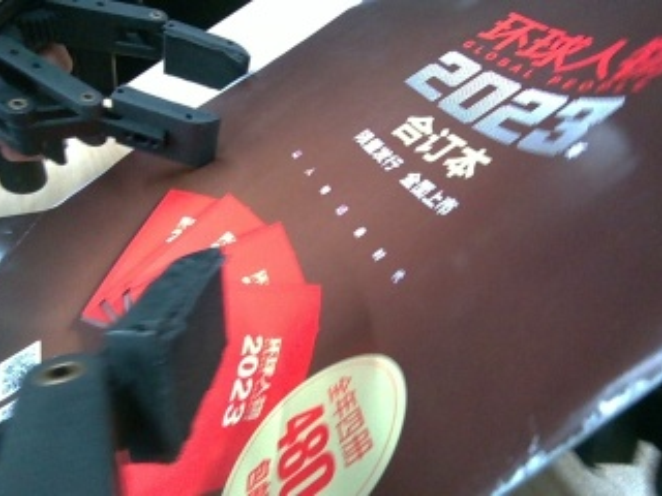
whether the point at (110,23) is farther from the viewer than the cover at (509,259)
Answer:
Yes
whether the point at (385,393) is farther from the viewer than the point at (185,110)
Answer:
No
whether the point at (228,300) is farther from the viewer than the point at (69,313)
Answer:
No
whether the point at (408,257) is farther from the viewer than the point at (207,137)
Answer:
No
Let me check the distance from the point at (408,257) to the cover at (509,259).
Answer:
1.0 inches
